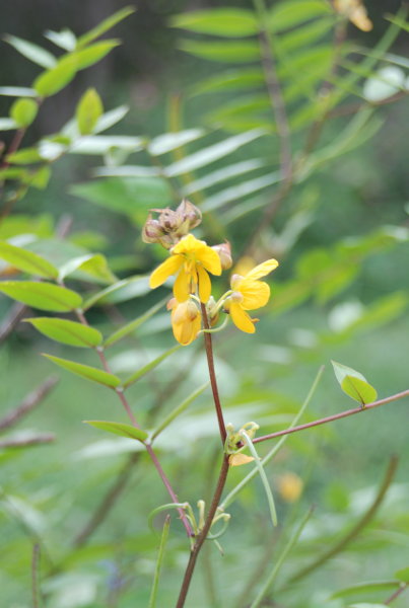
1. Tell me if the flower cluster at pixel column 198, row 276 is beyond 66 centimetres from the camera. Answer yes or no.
No
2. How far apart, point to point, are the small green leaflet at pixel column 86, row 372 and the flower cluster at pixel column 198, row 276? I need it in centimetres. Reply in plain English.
As the crow flies, the small green leaflet at pixel column 86, row 372 to the flower cluster at pixel column 198, row 276 is 6.3 centimetres.
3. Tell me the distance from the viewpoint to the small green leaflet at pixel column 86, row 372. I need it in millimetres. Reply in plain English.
Along the camera's viewing axis, the small green leaflet at pixel column 86, row 372 is 452 millimetres out.
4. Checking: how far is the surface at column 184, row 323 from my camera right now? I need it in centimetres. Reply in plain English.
Along the camera's viewing axis, the surface at column 184, row 323 is 41.8 centimetres out.
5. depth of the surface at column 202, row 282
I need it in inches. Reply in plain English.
The estimated depth of the surface at column 202, row 282 from the camera is 16.5 inches.
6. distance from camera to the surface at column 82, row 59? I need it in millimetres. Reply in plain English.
Looking through the camera, the surface at column 82, row 59 is about 602 millimetres away.
